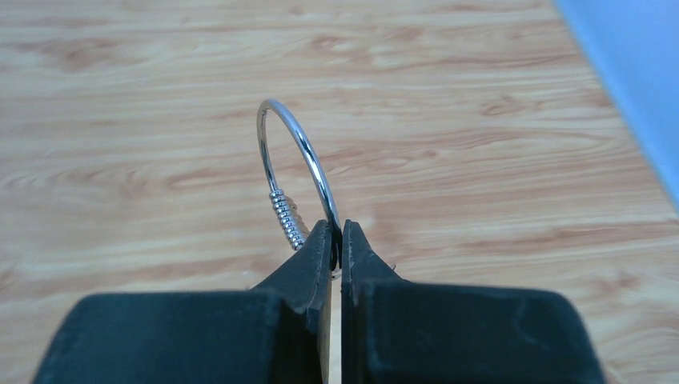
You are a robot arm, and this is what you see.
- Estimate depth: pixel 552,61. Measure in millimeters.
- Close to 474 millimeters.
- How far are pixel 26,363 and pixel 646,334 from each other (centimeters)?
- 54.5 centimeters or so.
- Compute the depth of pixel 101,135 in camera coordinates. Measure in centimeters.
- Depth: 37.4 centimeters.
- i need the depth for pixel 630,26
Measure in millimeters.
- Estimated at 479 millimeters.
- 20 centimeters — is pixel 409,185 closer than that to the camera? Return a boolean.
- false
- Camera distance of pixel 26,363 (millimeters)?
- Pixel 26,363 sits about 277 millimeters away.
